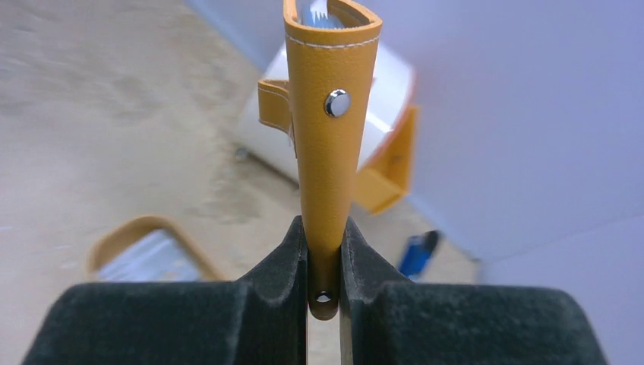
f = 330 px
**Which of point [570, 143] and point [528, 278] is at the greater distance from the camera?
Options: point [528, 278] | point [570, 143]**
point [528, 278]

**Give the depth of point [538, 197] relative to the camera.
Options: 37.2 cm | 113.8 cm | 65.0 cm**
65.0 cm

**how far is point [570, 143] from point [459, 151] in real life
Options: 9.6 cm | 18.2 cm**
18.2 cm

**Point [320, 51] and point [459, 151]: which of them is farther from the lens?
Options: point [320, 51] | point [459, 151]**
point [459, 151]

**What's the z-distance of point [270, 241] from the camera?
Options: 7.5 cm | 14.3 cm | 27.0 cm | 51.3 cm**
51.3 cm

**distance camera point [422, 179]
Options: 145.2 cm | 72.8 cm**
72.8 cm

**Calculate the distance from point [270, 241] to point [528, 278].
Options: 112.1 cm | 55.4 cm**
55.4 cm

